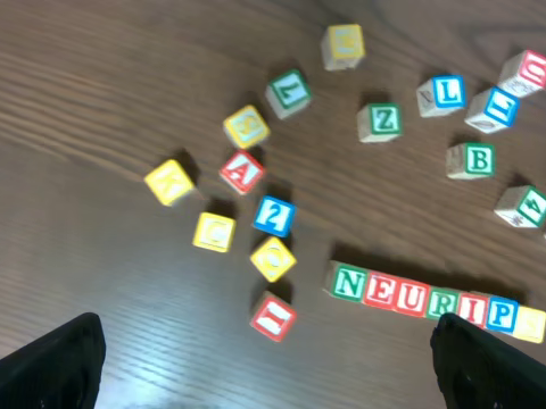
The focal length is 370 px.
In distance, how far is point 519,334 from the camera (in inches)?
13.77

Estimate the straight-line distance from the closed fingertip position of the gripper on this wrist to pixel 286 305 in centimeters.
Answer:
24.3

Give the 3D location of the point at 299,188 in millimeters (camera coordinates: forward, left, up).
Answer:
(362, -26, 16)

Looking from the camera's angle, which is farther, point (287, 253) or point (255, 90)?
point (255, 90)

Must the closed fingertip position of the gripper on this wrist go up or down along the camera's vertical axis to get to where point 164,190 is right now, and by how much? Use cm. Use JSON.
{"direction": "up", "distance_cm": 4.6}

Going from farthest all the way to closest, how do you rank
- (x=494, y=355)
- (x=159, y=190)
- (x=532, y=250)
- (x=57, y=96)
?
(x=532, y=250) → (x=57, y=96) → (x=159, y=190) → (x=494, y=355)

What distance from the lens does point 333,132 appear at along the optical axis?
14.52 inches

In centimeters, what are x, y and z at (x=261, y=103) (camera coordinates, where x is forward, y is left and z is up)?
(36.2, 1.2, 9.8)

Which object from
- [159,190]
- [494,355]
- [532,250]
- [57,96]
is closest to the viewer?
[494,355]

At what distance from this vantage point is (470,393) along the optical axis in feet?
0.25

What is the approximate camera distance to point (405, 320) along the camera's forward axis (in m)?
0.37

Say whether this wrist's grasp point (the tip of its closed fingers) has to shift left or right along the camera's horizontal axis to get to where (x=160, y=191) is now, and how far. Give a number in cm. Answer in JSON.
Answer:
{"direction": "left", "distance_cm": 9.4}

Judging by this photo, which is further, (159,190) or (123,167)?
(123,167)

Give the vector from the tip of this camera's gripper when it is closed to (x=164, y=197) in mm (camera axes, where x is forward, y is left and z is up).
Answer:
(222, 91, 40)

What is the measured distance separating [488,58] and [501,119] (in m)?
0.08

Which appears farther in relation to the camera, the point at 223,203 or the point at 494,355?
the point at 223,203

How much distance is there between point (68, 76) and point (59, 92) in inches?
0.68

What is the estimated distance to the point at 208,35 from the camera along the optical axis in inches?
14.13

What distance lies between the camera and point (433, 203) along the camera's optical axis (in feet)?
1.24

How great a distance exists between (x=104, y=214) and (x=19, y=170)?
86 millimetres

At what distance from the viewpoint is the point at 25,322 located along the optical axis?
327 millimetres

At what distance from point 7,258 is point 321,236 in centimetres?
29.1

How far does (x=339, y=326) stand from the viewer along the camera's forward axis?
14.21 inches

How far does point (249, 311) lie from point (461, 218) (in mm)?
234

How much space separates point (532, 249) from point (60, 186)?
1.559 ft

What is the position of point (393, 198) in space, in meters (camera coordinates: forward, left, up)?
(0.373, -0.120, 0.006)

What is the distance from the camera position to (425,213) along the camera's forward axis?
37.6cm
